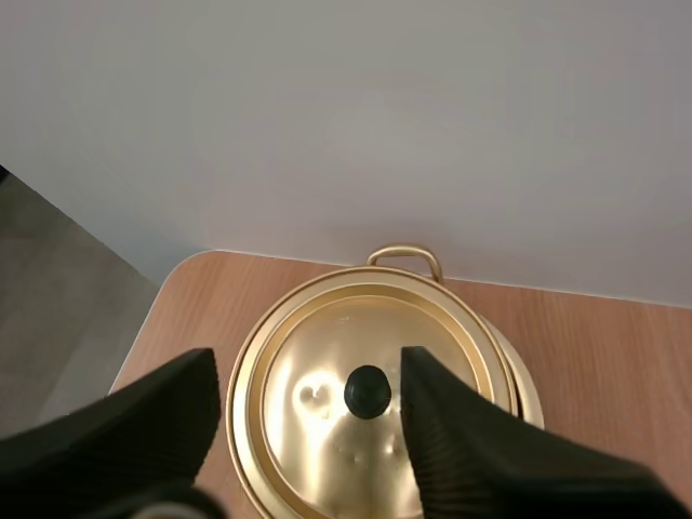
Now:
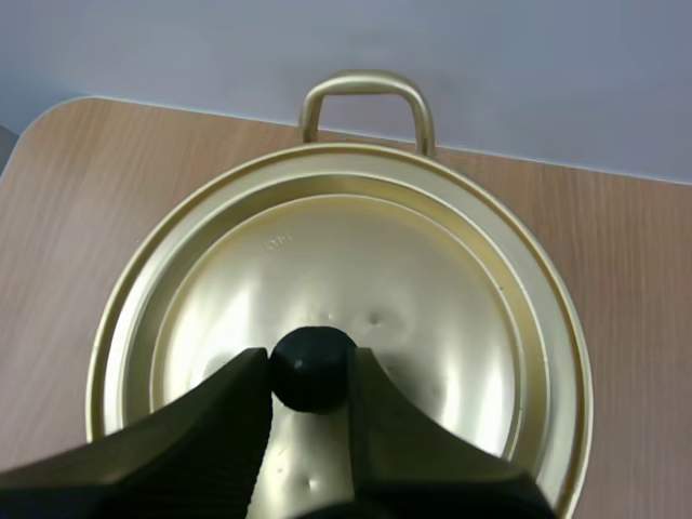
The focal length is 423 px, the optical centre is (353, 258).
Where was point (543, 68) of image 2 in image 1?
[504, 234]
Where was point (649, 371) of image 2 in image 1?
[609, 428]
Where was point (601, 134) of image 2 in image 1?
[551, 268]
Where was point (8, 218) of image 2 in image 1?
[156, 331]
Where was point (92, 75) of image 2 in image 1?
[222, 237]
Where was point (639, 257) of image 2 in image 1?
[592, 348]
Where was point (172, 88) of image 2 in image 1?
[273, 244]
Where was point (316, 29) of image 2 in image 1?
[372, 216]
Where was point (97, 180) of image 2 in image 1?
[218, 304]
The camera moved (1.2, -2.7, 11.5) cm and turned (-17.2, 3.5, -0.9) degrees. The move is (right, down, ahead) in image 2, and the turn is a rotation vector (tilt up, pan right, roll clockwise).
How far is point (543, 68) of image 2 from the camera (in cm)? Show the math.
In image 1: (504, 234)
Lens distortion: small
With the camera's turn undone = (504, 234) rotated by (17.2, -3.5, 0.9) degrees = (485, 105)
Disparity in x = 485 - 543 = -58 px
Pixels from centre = 485 - 353 = 132 px
Depth = (focal length * move right - pixels from centre * move ahead) / disparity = (423 * 1.2 - 132 * 11.5) / (-58) = (507.6 - 1518) / (-58) = -1010.4 / (-58) = 17.4 cm
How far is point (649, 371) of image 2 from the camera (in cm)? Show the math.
In image 1: (609, 428)
Lens distortion: small
With the camera's turn undone = (609, 428) rotated by (17.2, -3.5, 0.9) degrees = (557, 293)
Disparity in x = 557 - 649 = -92 px
Pixels from centre = 557 - 353 = 204 px
Depth = (focal length * move right - pixels from centre * move ahead) / disparity = (423 * 1.2 - 204 * 11.5) / (-92) = (507.6 - 2346) / (-92) = -1838.4 / (-92) = 20.0 cm
